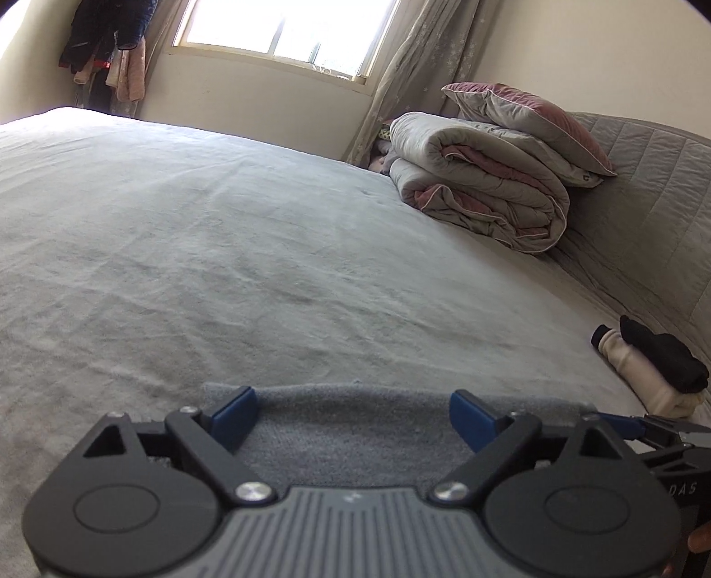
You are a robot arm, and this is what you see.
Find the distance between the grey knitted garment @ column 351, row 424 and the camera.
[A] 8.9 inches
[B] 6.0 inches
[C] 4.0 inches
[D] 2.7 inches
B
Check the photo: how much farther is the pillow @ column 528, row 121 than the bed @ column 220, row 230?
[A] 16.8 inches
[B] 35.2 inches
[C] 8.0 inches
[D] 73.6 inches
A
Let me know the depth of pixel column 81, row 383.
[A] 2.7 inches
[B] 4.5 inches
B
Q: distance between the pillow @ column 528, row 121 and pixel column 98, row 208?
[A] 77.5 inches
[B] 37.3 inches
[C] 17.9 inches
[D] 161.1 inches
B
Would pixel column 564, row 126 be farther from the viewpoint than pixel column 373, row 82?
[A] Yes
[B] No
B
Which object has the greater depth, pixel column 300, row 339 or pixel column 164, row 189?
[A] pixel column 300, row 339
[B] pixel column 164, row 189
B
